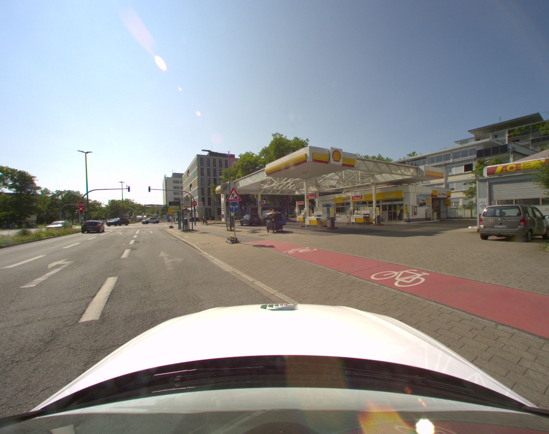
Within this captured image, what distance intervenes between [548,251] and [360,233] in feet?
26.6

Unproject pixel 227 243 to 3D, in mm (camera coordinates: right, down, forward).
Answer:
(-2628, 1438, 12522)

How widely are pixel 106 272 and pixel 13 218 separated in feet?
255

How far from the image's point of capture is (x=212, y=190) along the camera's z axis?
78.4 metres

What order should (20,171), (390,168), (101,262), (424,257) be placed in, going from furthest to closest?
(20,171) > (390,168) > (101,262) > (424,257)

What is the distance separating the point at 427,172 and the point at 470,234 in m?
12.7

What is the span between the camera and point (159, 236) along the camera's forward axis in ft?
69.0

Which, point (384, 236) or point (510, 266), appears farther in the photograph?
point (384, 236)

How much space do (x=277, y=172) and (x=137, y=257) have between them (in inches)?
509

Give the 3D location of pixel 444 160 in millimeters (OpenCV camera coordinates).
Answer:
(30721, -10166, 40646)

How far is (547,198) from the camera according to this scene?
777cm

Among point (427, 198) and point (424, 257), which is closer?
point (424, 257)

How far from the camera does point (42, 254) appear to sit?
10370 millimetres

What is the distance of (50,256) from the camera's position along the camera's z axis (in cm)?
969

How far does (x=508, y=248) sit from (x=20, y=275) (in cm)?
1507

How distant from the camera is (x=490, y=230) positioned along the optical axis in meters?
10.2

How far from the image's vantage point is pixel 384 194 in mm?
28205

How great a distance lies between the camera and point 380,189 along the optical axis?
94.3 feet

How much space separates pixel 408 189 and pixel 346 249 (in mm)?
21454

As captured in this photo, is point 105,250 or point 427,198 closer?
point 105,250

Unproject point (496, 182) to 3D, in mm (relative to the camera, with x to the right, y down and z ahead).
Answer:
(13283, -2057, 13429)

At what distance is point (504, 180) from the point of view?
43.0 feet

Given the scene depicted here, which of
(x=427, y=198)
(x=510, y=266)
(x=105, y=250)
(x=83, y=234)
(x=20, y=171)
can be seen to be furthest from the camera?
(x=20, y=171)
